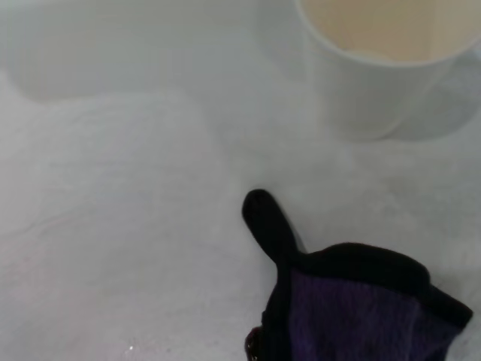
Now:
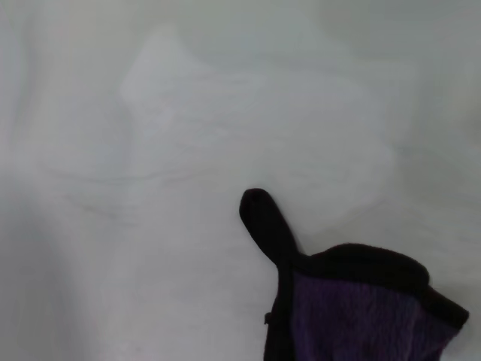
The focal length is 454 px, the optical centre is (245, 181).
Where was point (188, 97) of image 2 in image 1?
[64, 141]
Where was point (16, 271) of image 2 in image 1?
out of view
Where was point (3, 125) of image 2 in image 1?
out of view
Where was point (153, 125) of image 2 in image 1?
[33, 175]
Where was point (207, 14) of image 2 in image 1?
[72, 58]
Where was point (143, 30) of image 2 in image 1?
[12, 83]
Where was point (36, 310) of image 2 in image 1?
out of view
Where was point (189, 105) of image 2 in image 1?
[66, 149]
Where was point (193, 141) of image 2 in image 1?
[75, 184]
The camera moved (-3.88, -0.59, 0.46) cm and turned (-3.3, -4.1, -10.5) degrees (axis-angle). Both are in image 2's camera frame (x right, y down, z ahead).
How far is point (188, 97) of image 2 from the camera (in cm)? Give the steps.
In image 1: (64, 141)
Lens distortion: small
With the camera's turn undone = (64, 141) rotated by (3.3, 4.1, 10.5) degrees = (112, 87)
Shift in x = 112 - 188 = -76 px
Pixels from centre = 112 - 245 = -133 px
Depth = (focal length * move right - pixels from centre * move ahead) / shift = (454 * (-3.88) - (-133) * 0.46) / (-76) = (-1761.52 - (-61.18)) / (-76) = -1700.34 / (-76) = 22.4 cm
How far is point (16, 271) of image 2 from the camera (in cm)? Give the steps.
In image 1: out of view, so can't triangulate
Depth ~ 24.3 cm
